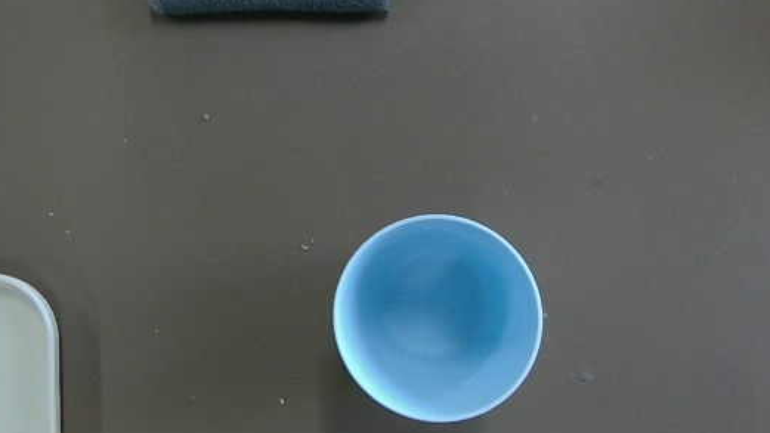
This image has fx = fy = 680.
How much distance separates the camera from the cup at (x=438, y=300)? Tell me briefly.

The cup at (x=438, y=300) lies at roughly 33.4 centimetres from the camera.

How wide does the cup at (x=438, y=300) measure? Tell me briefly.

The cup at (x=438, y=300) is roughly 7.7 centimetres across.

